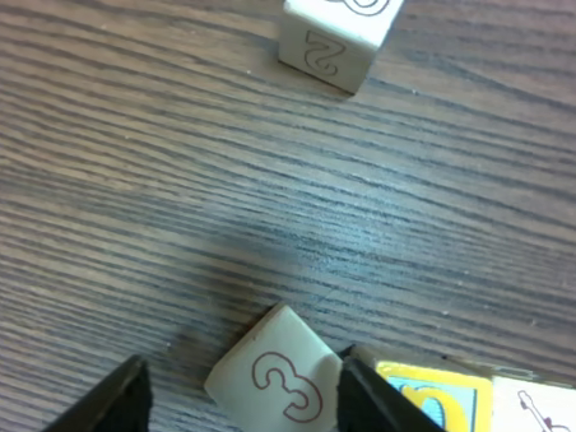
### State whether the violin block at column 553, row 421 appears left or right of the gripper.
right

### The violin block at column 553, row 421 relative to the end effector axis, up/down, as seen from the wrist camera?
down by 14 mm

